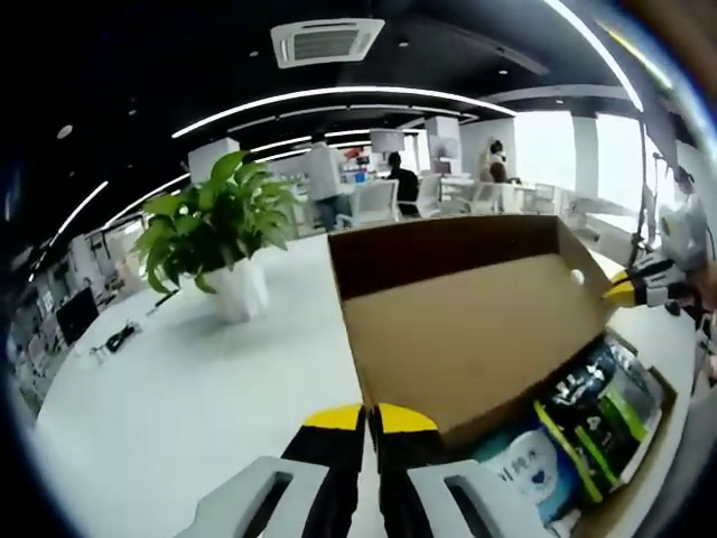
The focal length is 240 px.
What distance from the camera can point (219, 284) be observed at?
386 millimetres

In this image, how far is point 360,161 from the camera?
5.940 metres

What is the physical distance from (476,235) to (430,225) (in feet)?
0.183

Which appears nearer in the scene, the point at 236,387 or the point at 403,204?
the point at 236,387

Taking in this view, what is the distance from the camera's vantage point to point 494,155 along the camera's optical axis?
7.807ft

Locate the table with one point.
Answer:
[168, 392]

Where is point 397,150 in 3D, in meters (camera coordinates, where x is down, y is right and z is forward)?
(-2.024, 0.369, 2.885)

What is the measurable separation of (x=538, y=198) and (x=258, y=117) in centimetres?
577.3

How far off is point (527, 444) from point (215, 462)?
337mm

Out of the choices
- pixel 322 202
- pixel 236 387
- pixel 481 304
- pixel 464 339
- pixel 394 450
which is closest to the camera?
pixel 394 450

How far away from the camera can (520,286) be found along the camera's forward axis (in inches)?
8.77

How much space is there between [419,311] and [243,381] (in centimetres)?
27.9

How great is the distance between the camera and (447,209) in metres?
3.008

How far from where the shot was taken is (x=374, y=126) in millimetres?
5451

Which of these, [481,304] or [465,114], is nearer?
[481,304]

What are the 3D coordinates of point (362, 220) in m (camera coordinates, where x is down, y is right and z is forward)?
(-0.696, -0.081, 2.153)

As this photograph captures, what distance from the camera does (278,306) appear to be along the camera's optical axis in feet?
1.606

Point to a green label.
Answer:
[594, 409]

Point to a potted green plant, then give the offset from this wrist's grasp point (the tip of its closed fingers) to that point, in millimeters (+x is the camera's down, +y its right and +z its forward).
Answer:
(217,220), offset (-178, -261, 207)

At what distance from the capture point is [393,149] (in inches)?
112.21
